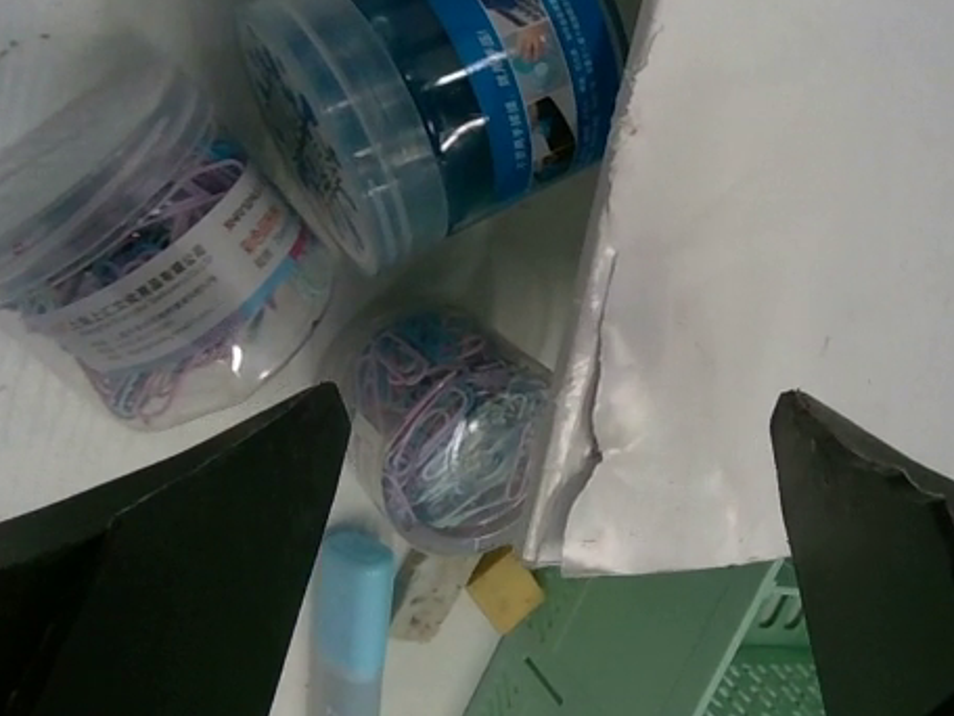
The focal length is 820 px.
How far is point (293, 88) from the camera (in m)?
0.162
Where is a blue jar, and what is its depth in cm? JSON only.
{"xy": [438, 76], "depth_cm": 16.4}
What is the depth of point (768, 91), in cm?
17.9
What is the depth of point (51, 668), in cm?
6.7
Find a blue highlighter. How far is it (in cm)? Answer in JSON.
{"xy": [354, 589], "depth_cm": 25.1}
